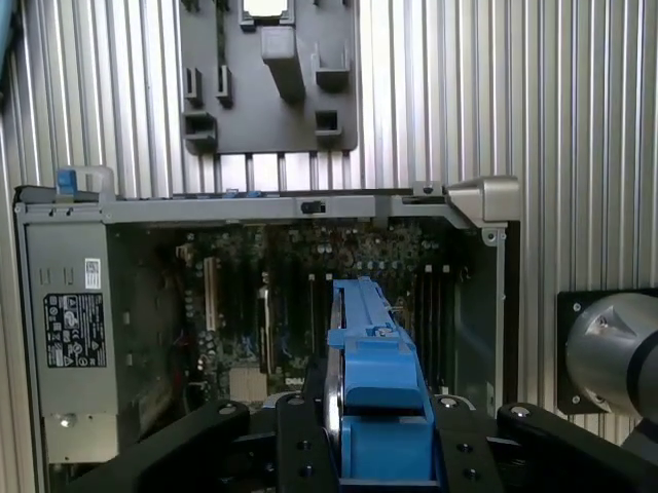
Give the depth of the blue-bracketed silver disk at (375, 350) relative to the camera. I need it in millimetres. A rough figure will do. 118 mm.
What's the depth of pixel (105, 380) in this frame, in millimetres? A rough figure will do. 348 mm.
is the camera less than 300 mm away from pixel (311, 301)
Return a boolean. False
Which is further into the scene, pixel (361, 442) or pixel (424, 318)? Pixel (424, 318).
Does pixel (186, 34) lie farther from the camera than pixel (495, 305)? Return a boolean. True
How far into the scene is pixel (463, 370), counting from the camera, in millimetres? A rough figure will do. 471 mm.
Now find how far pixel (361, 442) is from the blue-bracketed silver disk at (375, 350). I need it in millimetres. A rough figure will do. 26 mm.
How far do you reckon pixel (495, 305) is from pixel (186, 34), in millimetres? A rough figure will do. 455 mm.
